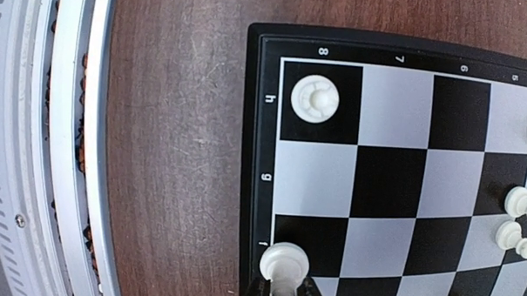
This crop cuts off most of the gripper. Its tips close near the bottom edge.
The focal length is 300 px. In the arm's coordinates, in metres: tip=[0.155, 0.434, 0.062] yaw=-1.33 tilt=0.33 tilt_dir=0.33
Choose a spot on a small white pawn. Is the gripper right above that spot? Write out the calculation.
Small white pawn: at (510, 238)
Where the gripper would land: (283, 289)
Gap right in the picture: about 0.112 m
Gap up in the picture: about -0.004 m
Picture right, in the arm's axes = (cos(yaw), sin(yaw)) = (cos(-1.33), sin(-1.33)) = (0.238, -0.971)
Picture up, in the arm's axes = (-sin(yaw), cos(yaw)) = (0.971, 0.238)
Move = gap right * picture right + gap up * picture up = 0.112 * (0.238, -0.971) + (-0.004) * (0.971, 0.238) = (0.023, -0.110) m
Target = tip + move = (0.155, 0.434) + (0.023, -0.110) = (0.178, 0.324) m
Distance to move = sqrt(0.023^2 + (-0.110)^2) = 0.112 m
Lined up (within 0.02 m)? 0.112 >= 0.02, so no
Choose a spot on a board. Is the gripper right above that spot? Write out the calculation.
Board: at (389, 190)
Where the gripper would land: (283, 289)
Gap right in the picture: about 0.045 m
Gap up in the picture: about 0.026 m
Picture right, in the arm's axes = (cos(yaw), sin(yaw)) = (cos(-1.33), sin(-1.33)) = (0.238, -0.971)
Picture up, in the arm's axes = (-sin(yaw), cos(yaw)) = (0.971, 0.238)
Move = gap right * picture right + gap up * picture up = 0.045 * (0.238, -0.971) + 0.026 * (0.971, 0.238) = (0.036, -0.038) m
Target = tip + move = (0.155, 0.434) + (0.036, -0.038) = (0.191, 0.396) m
Distance to move = sqrt(0.036^2 + (-0.038)^2) = 0.052 m
Lined up (within 0.02 m)? 0.052 >= 0.02, so no
